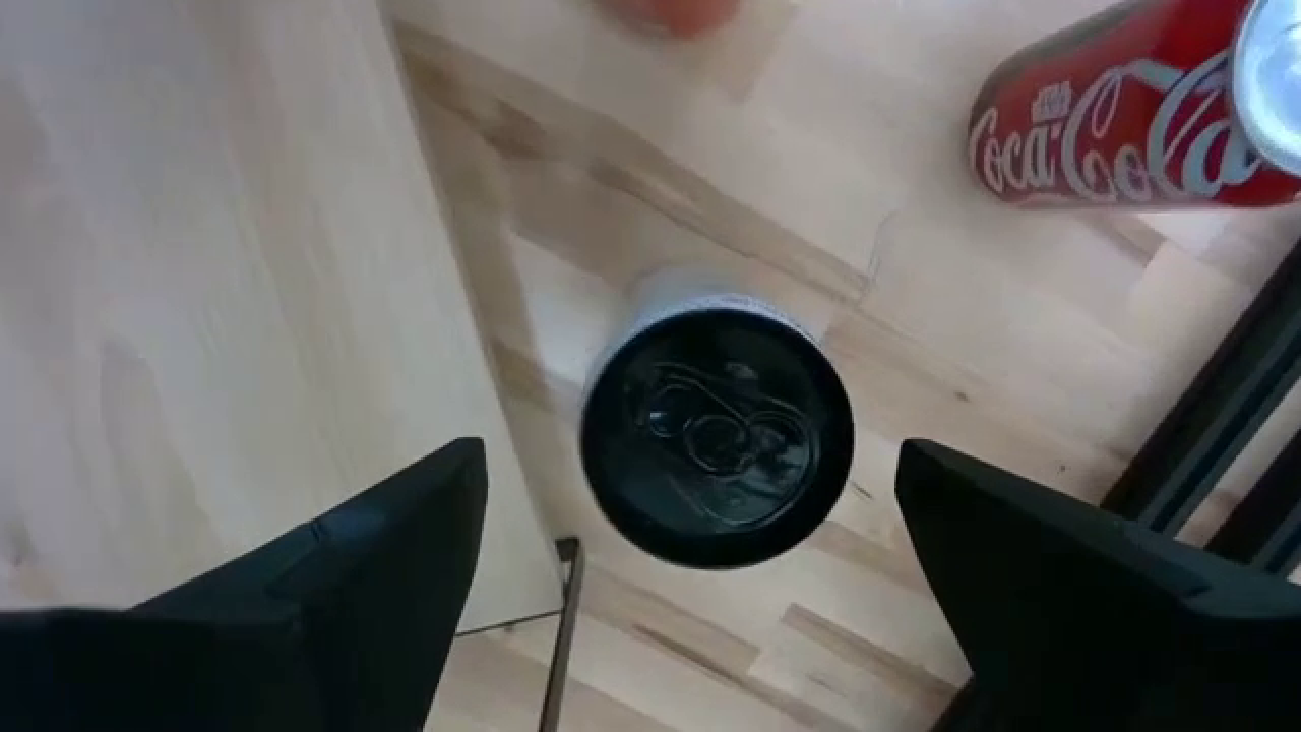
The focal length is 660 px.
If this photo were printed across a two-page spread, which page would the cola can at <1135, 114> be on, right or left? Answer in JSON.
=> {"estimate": "right"}
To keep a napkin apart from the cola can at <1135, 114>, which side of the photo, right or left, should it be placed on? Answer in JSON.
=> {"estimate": "left"}
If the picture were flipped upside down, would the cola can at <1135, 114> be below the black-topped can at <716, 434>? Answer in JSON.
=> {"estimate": "yes"}
